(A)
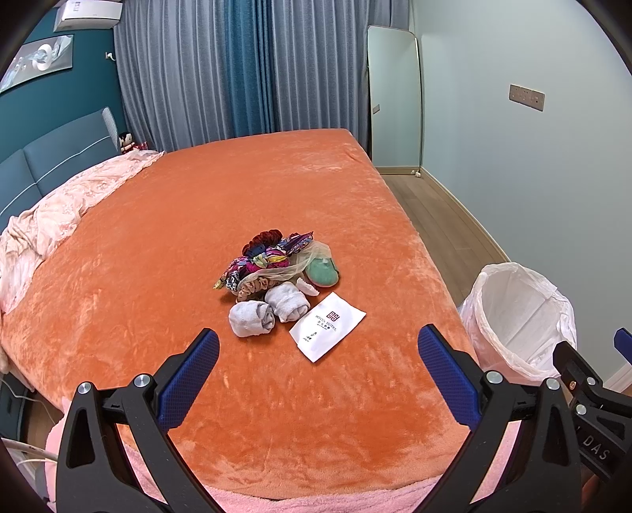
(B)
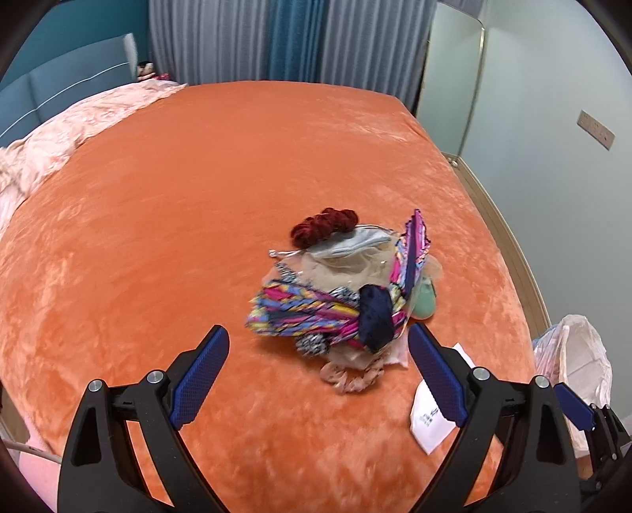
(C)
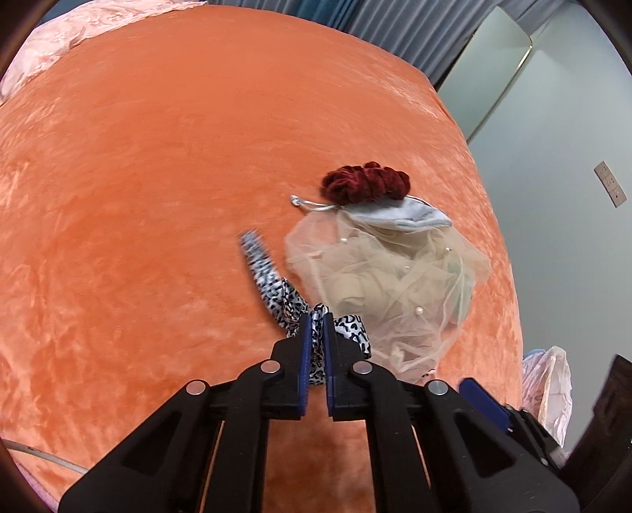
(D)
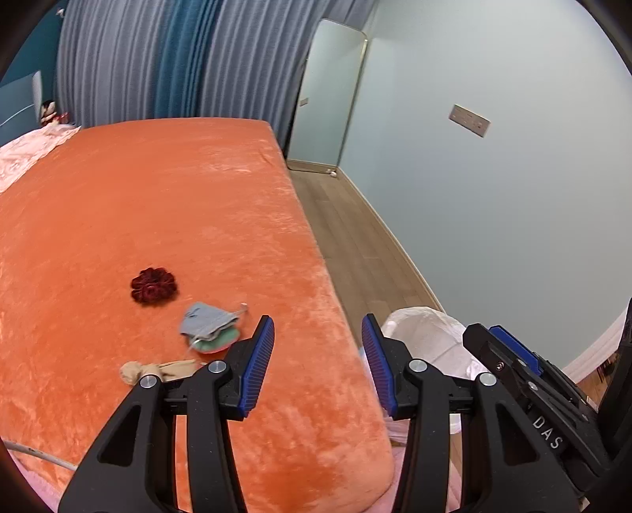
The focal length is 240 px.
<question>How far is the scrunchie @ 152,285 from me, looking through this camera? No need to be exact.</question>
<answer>Close to 34 cm.</answer>
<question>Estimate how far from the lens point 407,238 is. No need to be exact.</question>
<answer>Looks like 139 cm.</answer>
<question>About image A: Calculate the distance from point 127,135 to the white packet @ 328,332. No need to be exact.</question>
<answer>Roughly 264 cm.</answer>
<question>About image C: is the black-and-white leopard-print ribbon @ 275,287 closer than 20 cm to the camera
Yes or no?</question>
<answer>Yes.</answer>
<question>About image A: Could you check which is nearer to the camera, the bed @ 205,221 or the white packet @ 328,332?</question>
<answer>The white packet is closer to the camera.</answer>
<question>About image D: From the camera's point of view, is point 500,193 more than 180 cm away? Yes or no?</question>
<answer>No.</answer>
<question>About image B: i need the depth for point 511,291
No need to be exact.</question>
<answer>30 cm from the camera.</answer>
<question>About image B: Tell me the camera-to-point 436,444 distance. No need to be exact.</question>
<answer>About 16 cm.</answer>
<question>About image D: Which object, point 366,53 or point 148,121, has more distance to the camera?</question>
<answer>Point 366,53 is further.</answer>
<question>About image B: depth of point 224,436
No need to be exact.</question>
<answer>About 16 cm.</answer>
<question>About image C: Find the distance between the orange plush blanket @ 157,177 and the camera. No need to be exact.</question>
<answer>18 cm or so.</answer>
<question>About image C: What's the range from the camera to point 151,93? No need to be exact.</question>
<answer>Maybe 23 cm.</answer>
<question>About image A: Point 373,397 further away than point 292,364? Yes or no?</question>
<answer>No.</answer>
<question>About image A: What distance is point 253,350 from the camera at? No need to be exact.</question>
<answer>Maybe 32 cm.</answer>
